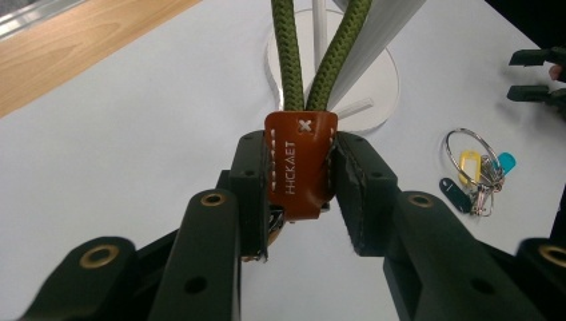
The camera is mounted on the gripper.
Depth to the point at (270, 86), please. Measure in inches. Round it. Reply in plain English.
Along the camera's viewing axis, the point at (270, 86) is 12 in out.
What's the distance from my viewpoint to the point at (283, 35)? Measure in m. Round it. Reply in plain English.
The estimated depth of the point at (283, 35) from the camera is 0.10 m.
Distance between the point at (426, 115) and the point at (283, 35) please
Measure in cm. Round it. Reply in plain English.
From the point at (426, 115) to the point at (283, 35) it is 33 cm.
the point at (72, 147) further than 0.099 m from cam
Yes
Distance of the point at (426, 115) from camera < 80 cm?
Yes
